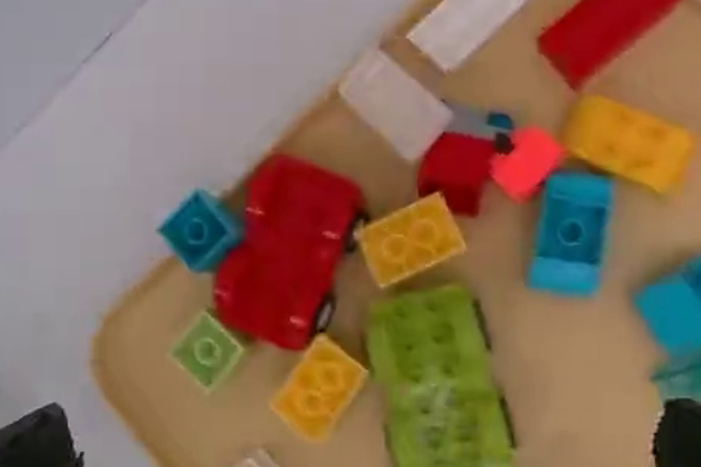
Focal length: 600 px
How would the fingertips need to move, in cm along the camera axes x right, y down, z forward, to reach the red tile? Give x, y, z.
(12.3, -13.2, 20.2)

